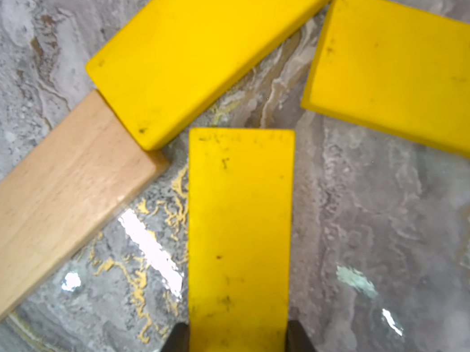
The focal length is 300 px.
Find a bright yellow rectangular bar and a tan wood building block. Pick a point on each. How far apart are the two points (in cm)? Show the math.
Bright yellow rectangular bar: at (240, 160), depth ≈ 8.5 cm
Tan wood building block: at (88, 168), depth ≈ 9.0 cm
Offset in the image plane ≈ 4.5 cm
Depth offset = 9.0 - 8.5 = 0.5 cm
Straight-line distance = sqrt(offset in the image plane^2 + depth offset^2) = sqrt(4.5^2 + 0.5^2) = 4.5 cm
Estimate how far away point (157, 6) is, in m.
0.084
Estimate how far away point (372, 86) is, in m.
0.081
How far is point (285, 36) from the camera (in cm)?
8.7
